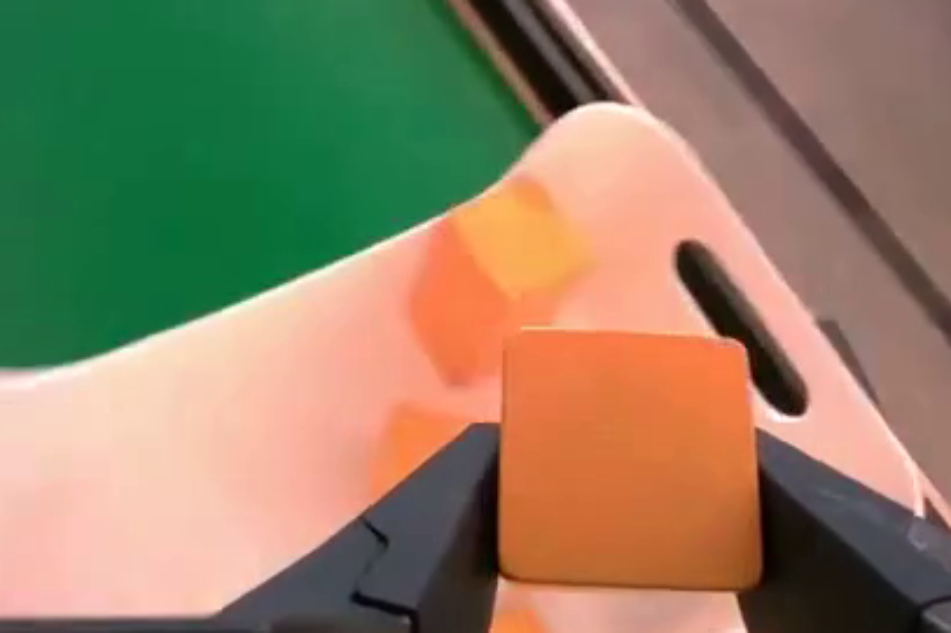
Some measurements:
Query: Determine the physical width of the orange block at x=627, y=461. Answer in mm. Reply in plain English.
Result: The physical width of the orange block at x=627, y=461 comes out to 30 millimeters.
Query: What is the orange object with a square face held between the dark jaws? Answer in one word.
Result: Block
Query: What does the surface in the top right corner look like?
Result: Greyish-brown with a dark line
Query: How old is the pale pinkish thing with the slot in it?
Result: Can't tell from the photo
